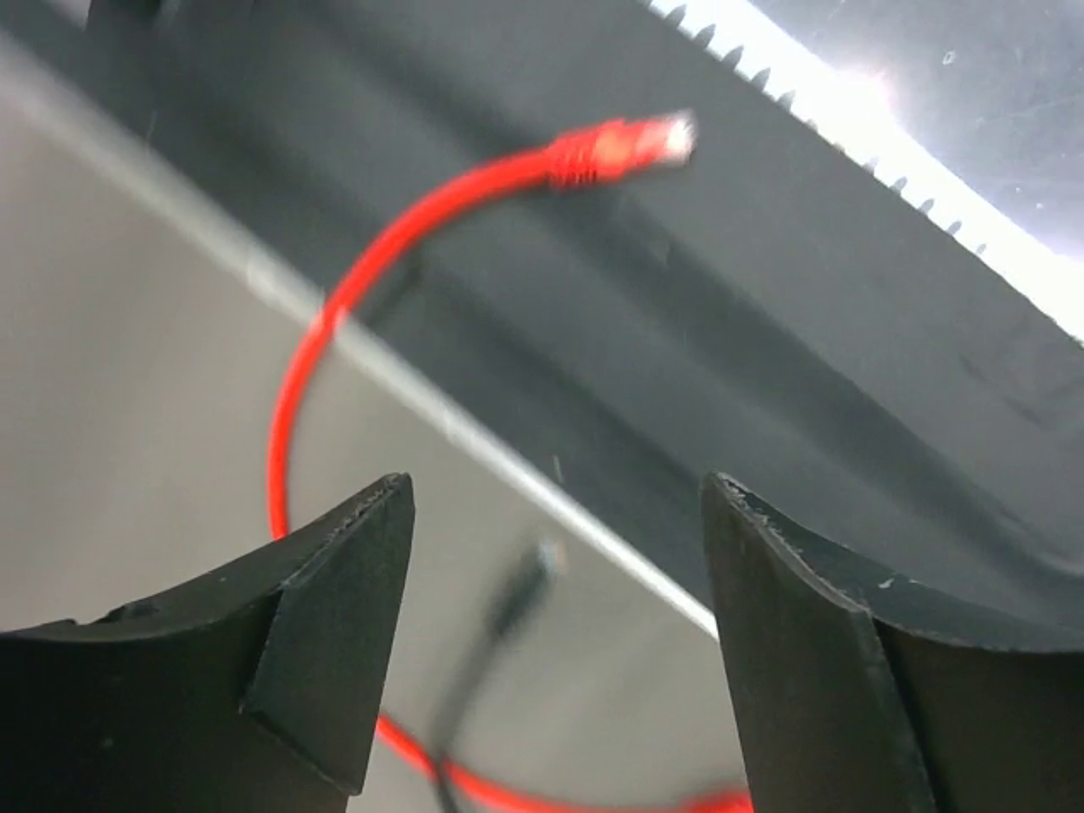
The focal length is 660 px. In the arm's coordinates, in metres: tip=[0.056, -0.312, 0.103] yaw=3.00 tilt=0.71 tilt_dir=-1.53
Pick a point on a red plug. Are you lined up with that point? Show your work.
Red plug: pixel (600, 153)
Where the gripper would land if lowered straight down: (596, 416)
Offset right in the image ~ 0.002 m
Offset up in the image ~ 0.088 m
Image right, in the arm's axes = (cos(yaw), sin(yaw)) = (cos(3.00), sin(3.00)) = (-0.990, 0.141)
Image up, in the arm's axes = (-sin(yaw), cos(yaw)) = (-0.141, -0.990)
Move = offset right * image right + offset up * image up = 0.002 * (-0.990, 0.141) + 0.088 * (-0.141, -0.990) = (-0.014, -0.087) m
Goal = tip + move = (0.056, -0.312) + (-0.014, -0.087) = (0.042, -0.399) m
Distance to move = sqrt((-0.014)**2 + (-0.087)**2) = 0.088 m
Lined up (within 0.02 m)? 0.088 >= 0.02, so no
